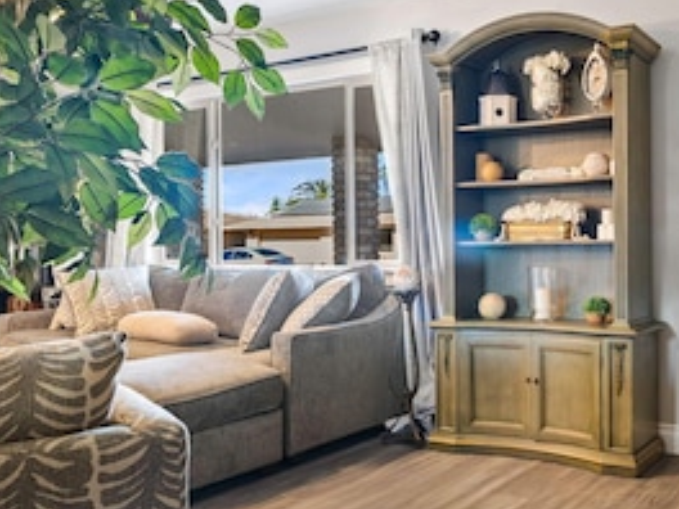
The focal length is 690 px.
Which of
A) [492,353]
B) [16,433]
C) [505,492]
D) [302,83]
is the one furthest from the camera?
[302,83]

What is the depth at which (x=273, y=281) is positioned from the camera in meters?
3.90

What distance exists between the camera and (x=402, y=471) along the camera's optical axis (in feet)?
10.5

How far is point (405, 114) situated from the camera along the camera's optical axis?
3.99 meters

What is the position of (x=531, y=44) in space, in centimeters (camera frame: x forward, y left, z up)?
(353, -102, 111)

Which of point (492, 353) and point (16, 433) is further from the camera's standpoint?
point (492, 353)

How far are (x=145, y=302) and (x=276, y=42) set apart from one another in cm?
398

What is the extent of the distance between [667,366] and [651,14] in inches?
69.5

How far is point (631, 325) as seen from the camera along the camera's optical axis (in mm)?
2950

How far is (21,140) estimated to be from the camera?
74 cm

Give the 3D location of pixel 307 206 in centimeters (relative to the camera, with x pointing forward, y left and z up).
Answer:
(495, 17, 33)

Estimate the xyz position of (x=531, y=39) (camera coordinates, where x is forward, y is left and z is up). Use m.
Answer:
(3.51, -1.02, 1.14)

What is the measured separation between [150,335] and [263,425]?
1.16 metres

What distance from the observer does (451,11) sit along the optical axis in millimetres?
3966

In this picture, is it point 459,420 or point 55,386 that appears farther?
point 459,420

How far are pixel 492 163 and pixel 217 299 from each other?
77.1 inches

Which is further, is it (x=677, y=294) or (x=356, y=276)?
(x=356, y=276)

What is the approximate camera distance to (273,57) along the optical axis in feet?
15.6

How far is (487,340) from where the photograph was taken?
339cm

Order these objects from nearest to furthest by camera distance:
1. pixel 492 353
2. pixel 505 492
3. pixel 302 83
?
pixel 505 492
pixel 492 353
pixel 302 83

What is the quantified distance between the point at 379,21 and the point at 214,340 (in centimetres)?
214

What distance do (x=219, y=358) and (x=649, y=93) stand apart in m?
2.45

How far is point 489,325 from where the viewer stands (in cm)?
338
